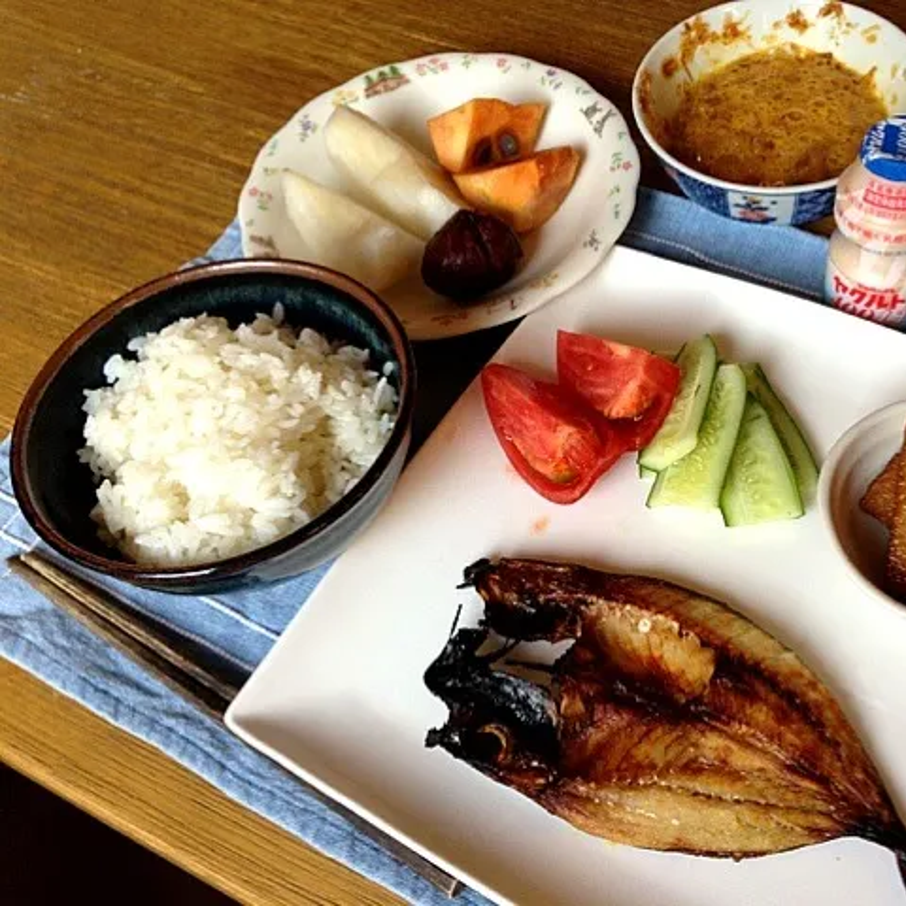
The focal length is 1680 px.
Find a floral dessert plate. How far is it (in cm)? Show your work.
Position in the image: (408, 117)
Opposite edges: (253, 167), (635, 185)
Span in pixels = √((635 - 253)² + (185 - 167)²) = 382 px
Physical span ≈ 15.2 cm
Distance = focal length · physical span / span in pixels = 1680 · 15.2 / 382 = 66.8 cm
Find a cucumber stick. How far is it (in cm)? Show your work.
Position in the image: (708, 448)
Opposite edges: (678, 504), (740, 369)
Span in pixels = √((740 - 678)² + (504 - 369)²) = 149 px
Physical span ≈ 5.2 cm
Distance = focal length · physical span / span in pixels = 1680 · 5.2 / 149 = 58.6 cm
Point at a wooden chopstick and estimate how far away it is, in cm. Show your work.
Position in the image: (182, 672)
Opposite edges: (19, 555), (461, 888)
Span in pixels = √((461 - 19)² + (888 - 555)²) = 553 px
Physical span ≈ 18.9 cm
Distance = focal length · physical span / span in pixels = 1680 · 18.9 / 553 = 57.4 cm
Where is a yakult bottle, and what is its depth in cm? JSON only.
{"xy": [889, 223], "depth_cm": 57.7}
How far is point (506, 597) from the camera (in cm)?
55.3
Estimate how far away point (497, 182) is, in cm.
65.7
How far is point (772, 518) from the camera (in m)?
0.57
